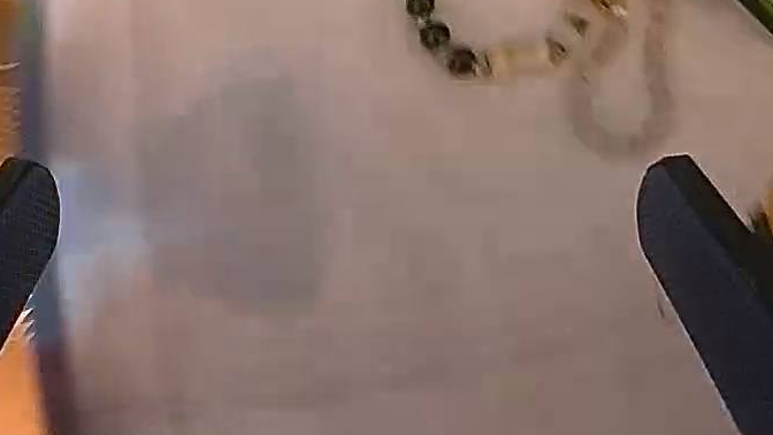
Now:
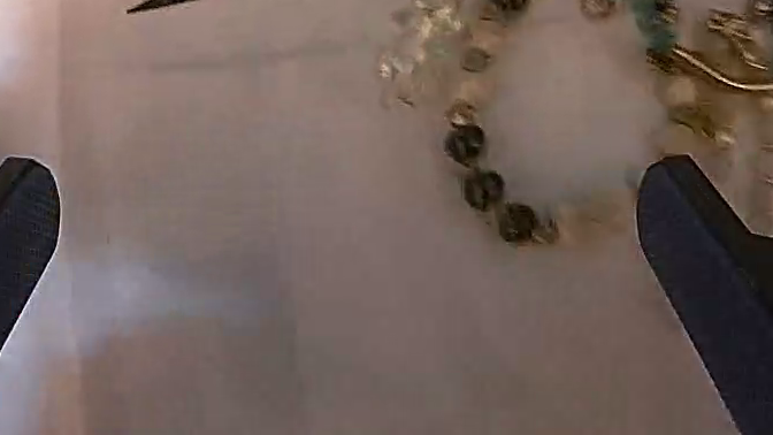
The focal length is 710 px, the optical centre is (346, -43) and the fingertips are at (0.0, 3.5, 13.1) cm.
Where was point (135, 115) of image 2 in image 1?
out of view
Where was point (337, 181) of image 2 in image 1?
[328, 29]
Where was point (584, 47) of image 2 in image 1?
out of view
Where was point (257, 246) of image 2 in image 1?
[270, 77]
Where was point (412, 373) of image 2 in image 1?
[387, 170]
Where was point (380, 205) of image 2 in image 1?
[359, 45]
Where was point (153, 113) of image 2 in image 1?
out of view
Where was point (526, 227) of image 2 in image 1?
[468, 62]
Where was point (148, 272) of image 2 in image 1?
[191, 99]
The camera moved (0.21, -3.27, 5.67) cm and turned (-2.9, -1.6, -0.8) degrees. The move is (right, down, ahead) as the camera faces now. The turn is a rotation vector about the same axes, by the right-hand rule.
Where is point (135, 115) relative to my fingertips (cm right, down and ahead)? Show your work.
Same point in image 1: out of view, so can't triangulate
Depth ≈ 13.3 cm
Right of the camera ≈ -4.2 cm
Down from the camera ≈ 3.1 cm
Offset = (right, down, depth) - fingertips = (-4.2, 3.1, 13.3) - (0.0, 3.5, 13.1) = (-4.2, -0.4, 0.2) cm
Between the fingers? maybe
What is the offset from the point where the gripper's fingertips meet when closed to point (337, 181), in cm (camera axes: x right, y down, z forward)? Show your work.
Same point in image 1: (328, 29)
Lens distortion: small
Corrected for the turn = (328, 29) rotated by (2.9, 1.6, 0.8) degrees = (347, -7)
Shift in y = -7 - 181 = -188 px
Pixels from centre = -7 - (-43) = 36 px
Depth = (focal length · move down - pixels from centre · move ahead) / shift = (710 · (-3.27) - 36 · 5.67) / (-188) = (-2321.7 - 204.12) / (-188) = -2525.82 / (-188) = 13.4 cm
Right of the camera ≈ -0.2 cm
Down from the camera ≈ 4.4 cm
Offset = (right, down, depth) - fingertips = (-0.2, 4.4, 13.4) - (0.0, 3.5, 13.1) = (-0.2, 0.9, 0.3) cm
Between the fingers? yes
